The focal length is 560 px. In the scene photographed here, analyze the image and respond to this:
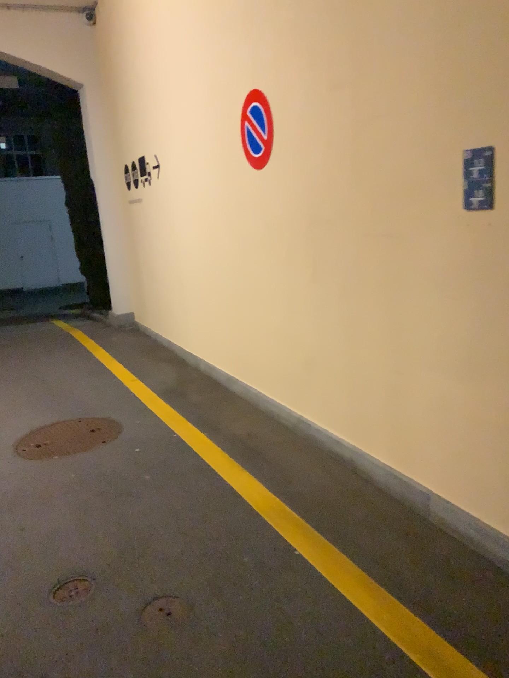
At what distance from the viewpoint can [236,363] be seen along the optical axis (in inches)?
187

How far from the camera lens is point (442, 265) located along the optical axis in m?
2.37

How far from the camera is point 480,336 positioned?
7.38ft

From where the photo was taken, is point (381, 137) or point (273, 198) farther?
point (273, 198)

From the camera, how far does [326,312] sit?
10.8 ft

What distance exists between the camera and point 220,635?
2055 mm

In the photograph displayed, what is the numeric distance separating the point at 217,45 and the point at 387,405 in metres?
2.89

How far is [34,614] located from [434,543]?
171 cm

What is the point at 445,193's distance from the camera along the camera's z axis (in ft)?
7.47

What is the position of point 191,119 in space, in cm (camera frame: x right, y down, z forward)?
(-54, -183, 480)

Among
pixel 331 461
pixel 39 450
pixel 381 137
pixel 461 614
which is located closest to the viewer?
pixel 461 614

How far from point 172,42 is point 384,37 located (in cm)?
312

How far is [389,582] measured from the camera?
2.26 metres

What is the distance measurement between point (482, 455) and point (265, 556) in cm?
104

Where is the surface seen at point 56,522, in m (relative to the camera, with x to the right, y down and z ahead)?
(-1.04, 1.00, 2.95)

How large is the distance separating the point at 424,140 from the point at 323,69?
0.87 meters

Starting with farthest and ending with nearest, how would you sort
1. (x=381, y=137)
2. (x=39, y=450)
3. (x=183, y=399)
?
1. (x=183, y=399)
2. (x=39, y=450)
3. (x=381, y=137)

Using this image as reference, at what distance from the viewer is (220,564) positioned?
2484 mm

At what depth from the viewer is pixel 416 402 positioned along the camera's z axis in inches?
105

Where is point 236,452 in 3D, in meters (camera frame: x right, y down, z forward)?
(-0.11, 0.79, 3.63)

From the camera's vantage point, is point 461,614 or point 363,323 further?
point 363,323

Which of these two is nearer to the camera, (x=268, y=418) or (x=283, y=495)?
(x=283, y=495)

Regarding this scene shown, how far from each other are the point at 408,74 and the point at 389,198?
53 cm
